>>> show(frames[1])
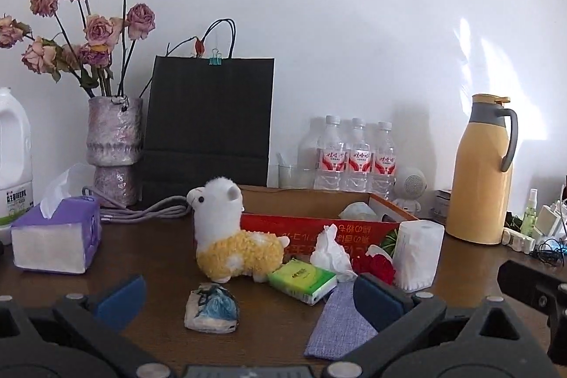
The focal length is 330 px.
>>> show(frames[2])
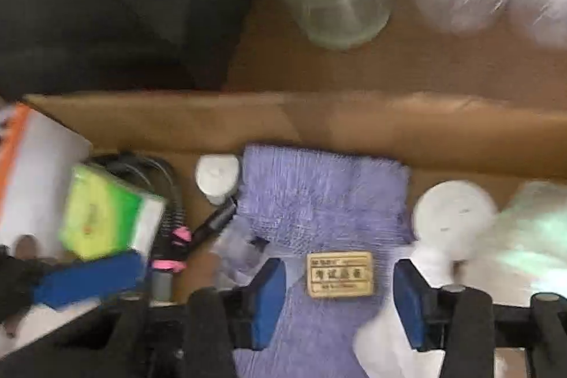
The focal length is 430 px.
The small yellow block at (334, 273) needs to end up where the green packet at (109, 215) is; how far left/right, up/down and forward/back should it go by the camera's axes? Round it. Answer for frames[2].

12 cm left; 3 cm up; 0 cm forward

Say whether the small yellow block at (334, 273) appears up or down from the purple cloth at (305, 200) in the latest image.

Down

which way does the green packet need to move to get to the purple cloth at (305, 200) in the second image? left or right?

Right

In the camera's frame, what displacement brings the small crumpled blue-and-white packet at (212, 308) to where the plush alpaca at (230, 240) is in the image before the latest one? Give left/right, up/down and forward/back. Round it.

1 cm right; 5 cm up; 8 cm forward

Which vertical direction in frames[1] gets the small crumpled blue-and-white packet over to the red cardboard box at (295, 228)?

Up

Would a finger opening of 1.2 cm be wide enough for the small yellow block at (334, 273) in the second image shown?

No

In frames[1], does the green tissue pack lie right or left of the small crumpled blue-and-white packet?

Right

